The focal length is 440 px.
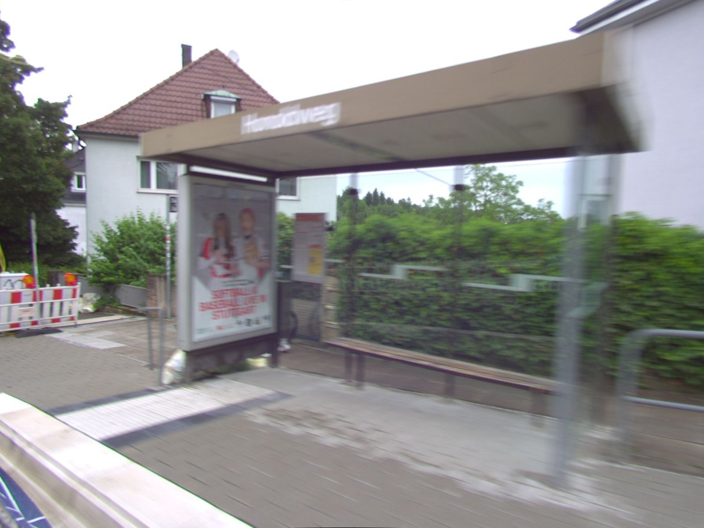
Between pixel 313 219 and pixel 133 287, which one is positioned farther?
pixel 133 287

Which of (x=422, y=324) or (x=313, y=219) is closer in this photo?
(x=313, y=219)

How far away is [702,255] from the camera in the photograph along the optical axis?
4.80 meters

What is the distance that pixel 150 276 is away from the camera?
11720 mm

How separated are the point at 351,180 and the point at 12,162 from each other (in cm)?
1559

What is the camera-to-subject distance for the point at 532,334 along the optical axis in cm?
580

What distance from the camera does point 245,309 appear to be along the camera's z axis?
5.37 metres

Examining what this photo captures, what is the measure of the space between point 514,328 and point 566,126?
132 inches

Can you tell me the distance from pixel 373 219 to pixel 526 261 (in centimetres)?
233

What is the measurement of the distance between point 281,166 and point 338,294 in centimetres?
292

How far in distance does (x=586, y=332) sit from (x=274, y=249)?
4019mm

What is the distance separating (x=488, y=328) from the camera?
6.16 metres

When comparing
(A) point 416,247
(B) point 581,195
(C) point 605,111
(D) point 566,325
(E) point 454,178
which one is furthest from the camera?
(A) point 416,247

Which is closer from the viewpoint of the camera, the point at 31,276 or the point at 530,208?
the point at 31,276

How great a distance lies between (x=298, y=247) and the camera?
547cm

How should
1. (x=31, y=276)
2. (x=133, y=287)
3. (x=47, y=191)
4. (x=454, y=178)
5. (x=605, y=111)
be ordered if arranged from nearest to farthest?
(x=605, y=111) → (x=454, y=178) → (x=133, y=287) → (x=47, y=191) → (x=31, y=276)

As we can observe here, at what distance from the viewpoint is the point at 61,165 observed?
16041 millimetres

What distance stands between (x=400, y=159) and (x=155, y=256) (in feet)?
32.4

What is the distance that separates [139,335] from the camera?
30.7ft

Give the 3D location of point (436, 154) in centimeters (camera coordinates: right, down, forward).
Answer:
(84, -105, 435)

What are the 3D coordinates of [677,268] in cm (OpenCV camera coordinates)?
(360, 5, 489)

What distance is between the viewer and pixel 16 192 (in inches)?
554

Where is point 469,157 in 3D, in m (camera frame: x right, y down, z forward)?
(1.11, -0.97, 4.14)
